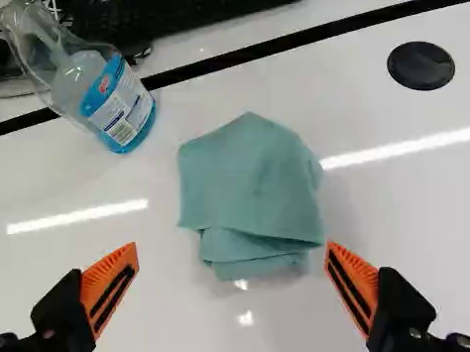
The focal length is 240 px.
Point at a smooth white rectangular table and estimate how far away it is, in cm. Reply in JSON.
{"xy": [441, 201], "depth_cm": 28.7}
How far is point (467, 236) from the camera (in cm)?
27.1
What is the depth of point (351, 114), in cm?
34.0
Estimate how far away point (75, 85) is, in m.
0.269
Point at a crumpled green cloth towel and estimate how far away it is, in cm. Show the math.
Position in the image: (248, 187)
Endpoints: (249, 112), (251, 279)
Apparent size = √((251 - 249)² + (279 - 112)²) = 167 px
Physical size ≈ 20.8 cm
Distance = focal length · physical size / apparent size = 240 · 20.8 / 167 = 29.9 cm
